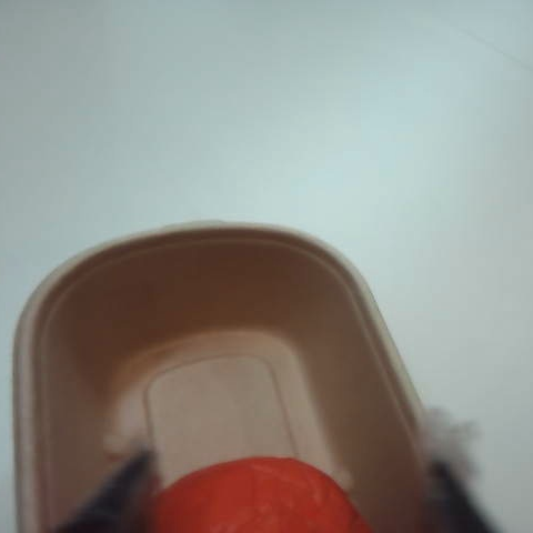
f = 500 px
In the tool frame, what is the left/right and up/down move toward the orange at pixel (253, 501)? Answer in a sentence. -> Aligning the claw with the orange at pixel (253, 501) in gripper coordinates takes 0.4 inches to the left and 0.8 inches down.
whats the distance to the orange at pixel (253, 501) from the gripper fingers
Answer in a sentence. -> The gap from the gripper tips to the orange at pixel (253, 501) is around 1.0 inches.
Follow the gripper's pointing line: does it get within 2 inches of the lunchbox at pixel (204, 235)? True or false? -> True
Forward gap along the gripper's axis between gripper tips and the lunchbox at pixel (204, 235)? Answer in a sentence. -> The approach depth from the fingertips to the lunchbox at pixel (204, 235) is about 4.2 inches.
